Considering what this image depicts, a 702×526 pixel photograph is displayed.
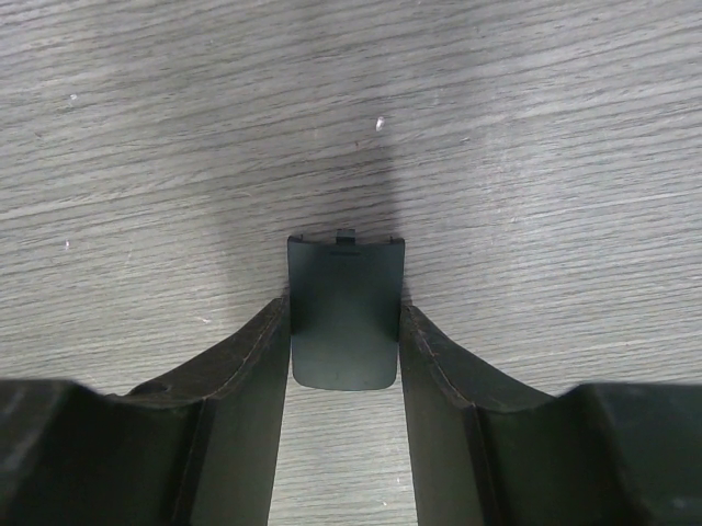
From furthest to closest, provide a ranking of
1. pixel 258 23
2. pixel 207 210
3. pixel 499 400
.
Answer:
1. pixel 207 210
2. pixel 258 23
3. pixel 499 400

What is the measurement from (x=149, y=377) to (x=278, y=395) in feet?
0.275

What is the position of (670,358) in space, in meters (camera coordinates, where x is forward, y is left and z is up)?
(0.154, -0.115, -0.035)

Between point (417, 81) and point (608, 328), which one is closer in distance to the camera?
point (417, 81)

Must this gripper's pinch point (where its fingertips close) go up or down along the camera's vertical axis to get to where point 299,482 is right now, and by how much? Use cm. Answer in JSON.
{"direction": "down", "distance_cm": 7.6}

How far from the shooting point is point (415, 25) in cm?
11.9

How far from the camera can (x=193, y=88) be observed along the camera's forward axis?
0.415 feet

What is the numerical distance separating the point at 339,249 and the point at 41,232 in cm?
10.3

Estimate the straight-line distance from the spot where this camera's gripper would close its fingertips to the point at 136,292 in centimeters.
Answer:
7.4

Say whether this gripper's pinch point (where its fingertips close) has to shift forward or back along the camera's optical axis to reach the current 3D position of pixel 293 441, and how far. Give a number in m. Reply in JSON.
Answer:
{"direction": "forward", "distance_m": 0.024}

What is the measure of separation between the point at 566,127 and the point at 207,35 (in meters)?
0.108

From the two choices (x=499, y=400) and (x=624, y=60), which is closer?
(x=499, y=400)

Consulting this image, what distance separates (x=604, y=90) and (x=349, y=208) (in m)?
0.082

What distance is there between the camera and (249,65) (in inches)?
4.87

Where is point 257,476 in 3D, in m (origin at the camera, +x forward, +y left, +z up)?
(0.090, 0.020, -0.045)

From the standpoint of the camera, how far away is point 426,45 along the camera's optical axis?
120mm

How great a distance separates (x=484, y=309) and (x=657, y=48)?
91mm

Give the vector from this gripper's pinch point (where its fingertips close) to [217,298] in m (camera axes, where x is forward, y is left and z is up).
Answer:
(0.002, 0.045, 0.005)

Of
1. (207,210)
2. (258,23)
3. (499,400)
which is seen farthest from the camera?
(207,210)

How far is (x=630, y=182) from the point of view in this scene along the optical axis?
132mm

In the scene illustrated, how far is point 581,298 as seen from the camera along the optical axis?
5.77 inches

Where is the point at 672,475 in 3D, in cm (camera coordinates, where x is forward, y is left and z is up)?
(3.1, -2.3, -1.5)

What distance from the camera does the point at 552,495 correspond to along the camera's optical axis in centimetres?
3.9

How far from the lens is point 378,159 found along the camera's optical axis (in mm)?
132

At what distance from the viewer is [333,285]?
14.1 centimetres

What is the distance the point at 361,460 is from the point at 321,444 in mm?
18

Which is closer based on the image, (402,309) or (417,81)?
(417,81)
